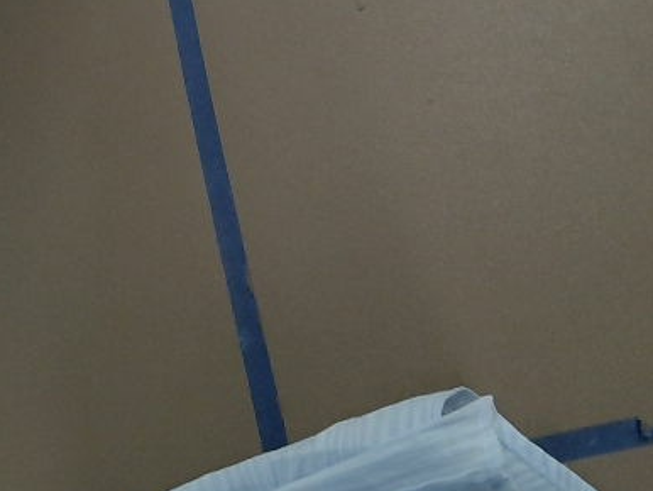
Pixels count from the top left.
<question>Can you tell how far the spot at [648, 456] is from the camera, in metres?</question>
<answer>0.273 metres</answer>
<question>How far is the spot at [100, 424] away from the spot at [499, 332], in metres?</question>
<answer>0.153 metres</answer>
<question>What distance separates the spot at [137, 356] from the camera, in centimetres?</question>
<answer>29.9 centimetres</answer>
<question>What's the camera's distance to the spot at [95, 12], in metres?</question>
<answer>0.340 metres</answer>
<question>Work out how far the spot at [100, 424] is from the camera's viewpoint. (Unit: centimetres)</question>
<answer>29.3 centimetres</answer>
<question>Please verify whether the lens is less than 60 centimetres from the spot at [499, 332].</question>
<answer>yes</answer>
